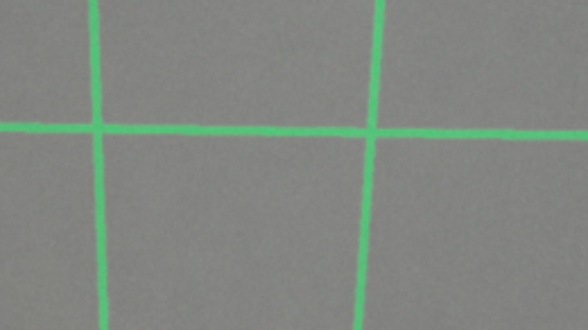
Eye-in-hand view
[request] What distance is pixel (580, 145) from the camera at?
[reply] 21.3 centimetres
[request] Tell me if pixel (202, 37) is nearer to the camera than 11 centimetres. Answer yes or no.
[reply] No
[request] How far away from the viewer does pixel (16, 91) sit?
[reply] 20.1 centimetres
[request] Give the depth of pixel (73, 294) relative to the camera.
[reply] 21.5 centimetres
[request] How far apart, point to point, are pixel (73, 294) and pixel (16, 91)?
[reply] 4.9 centimetres
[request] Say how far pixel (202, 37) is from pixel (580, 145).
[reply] 8.6 centimetres
